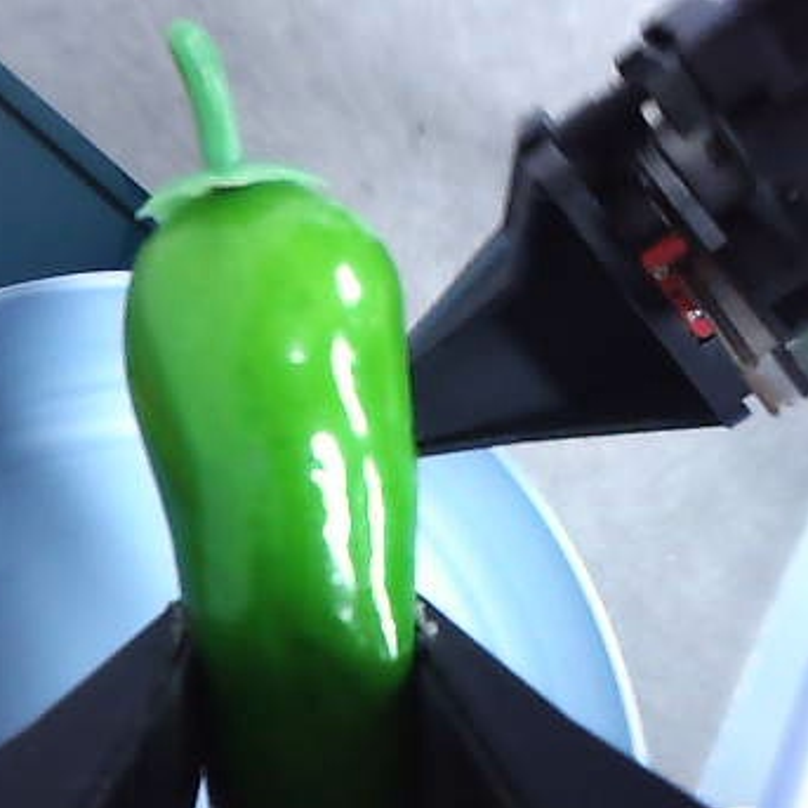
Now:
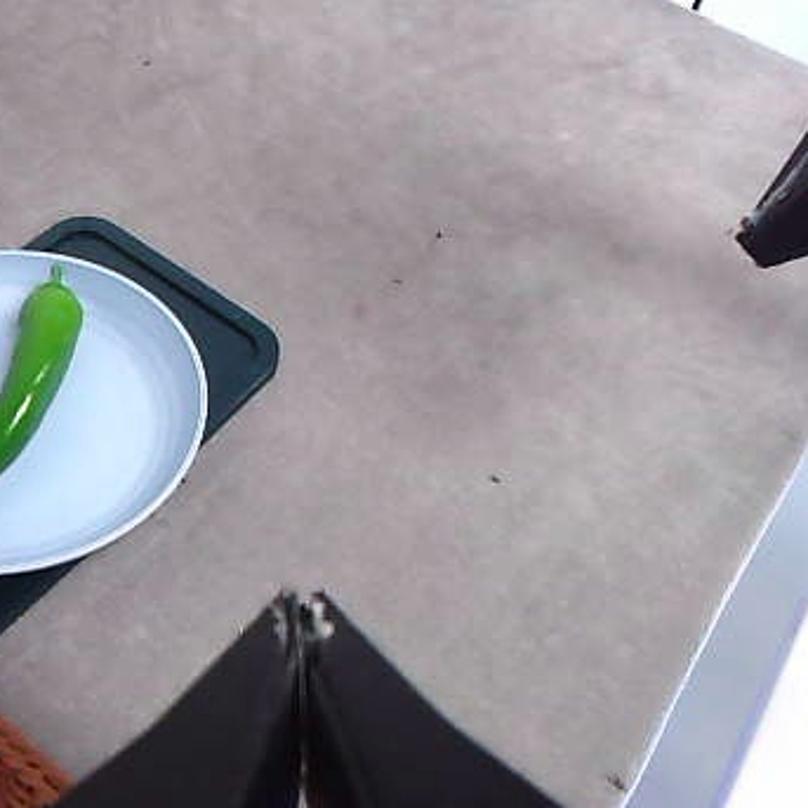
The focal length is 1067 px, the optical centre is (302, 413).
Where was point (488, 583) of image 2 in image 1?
hidden
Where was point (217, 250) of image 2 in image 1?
[126, 104]
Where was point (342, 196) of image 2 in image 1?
[301, 50]
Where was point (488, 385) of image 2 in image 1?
hidden
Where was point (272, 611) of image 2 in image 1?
on the gripper
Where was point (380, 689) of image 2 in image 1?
on the gripper
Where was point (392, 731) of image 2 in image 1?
on the gripper
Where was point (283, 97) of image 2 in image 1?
out of view
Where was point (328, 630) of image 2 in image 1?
on the gripper
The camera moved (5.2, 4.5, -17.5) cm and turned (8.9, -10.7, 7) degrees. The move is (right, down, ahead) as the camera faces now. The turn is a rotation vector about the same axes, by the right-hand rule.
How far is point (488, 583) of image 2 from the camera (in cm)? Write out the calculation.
Match in image 1: hidden, so can't triangulate
Depth ≈ 52.7 cm
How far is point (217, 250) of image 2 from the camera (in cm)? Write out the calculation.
Match in image 1: (126, 104)
Lens distortion: small
Without the rotation = (126, 104) rotated by (-8.9, 10.7, -7) degrees = (304, 291)
Shift in x = 304 - 217 = 87 px
Pixels from centre = 304 - 302 = 2 px
Depth = (focal length × move right - pixels from centre × move ahead) / shift = (1067 × 5.2 - 2 × (-17.5)) / 87 = (5548.4 - (-35)) / 87 = 5583.4 / 87 = 64.2 cm
